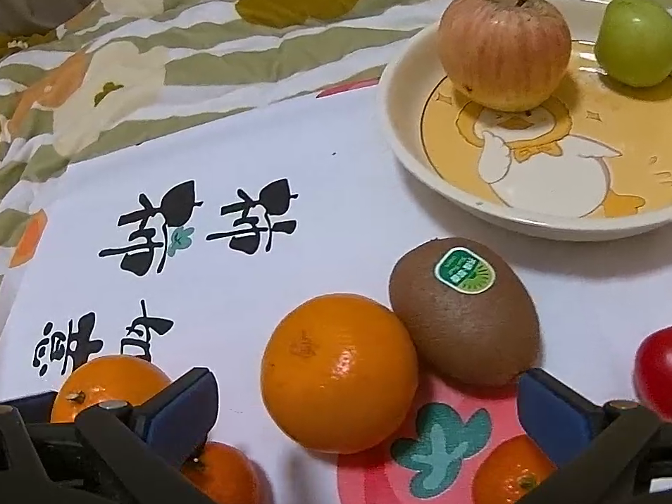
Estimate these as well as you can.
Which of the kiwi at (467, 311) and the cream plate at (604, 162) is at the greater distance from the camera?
The cream plate is further away.
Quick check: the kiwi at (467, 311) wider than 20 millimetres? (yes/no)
Yes
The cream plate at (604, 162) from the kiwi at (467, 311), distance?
Somewhere around 12.6 centimetres.
